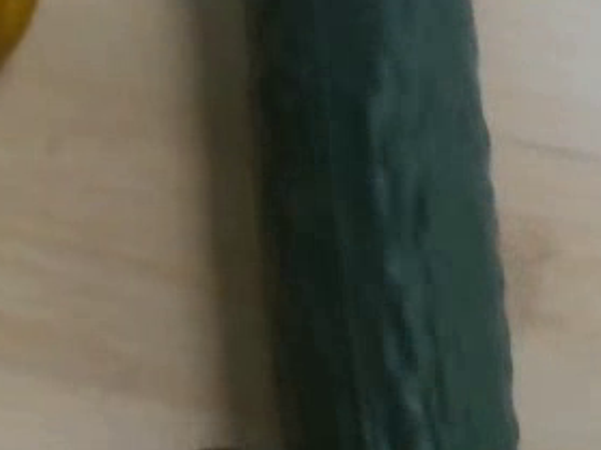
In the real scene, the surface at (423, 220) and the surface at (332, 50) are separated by 30 millimeters, point to point.
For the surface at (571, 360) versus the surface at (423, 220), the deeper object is the surface at (571, 360).
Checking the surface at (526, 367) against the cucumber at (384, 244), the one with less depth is the cucumber at (384, 244).
